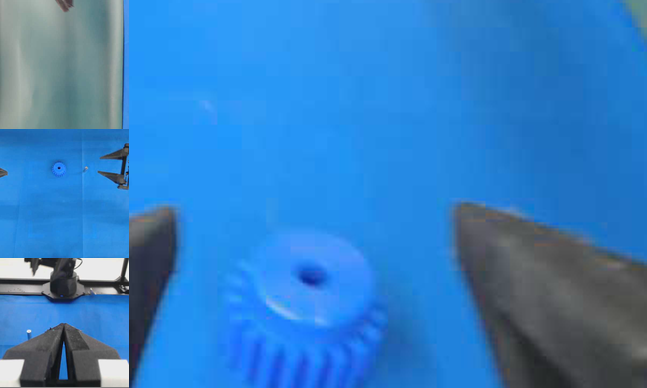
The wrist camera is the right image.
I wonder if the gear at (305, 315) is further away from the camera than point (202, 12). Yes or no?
no
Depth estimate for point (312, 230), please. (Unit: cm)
about 46.9cm
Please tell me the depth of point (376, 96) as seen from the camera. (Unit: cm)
about 56.5cm
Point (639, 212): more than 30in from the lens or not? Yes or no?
no
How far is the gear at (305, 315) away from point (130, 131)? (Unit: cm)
about 18.1cm
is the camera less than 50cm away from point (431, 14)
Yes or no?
no
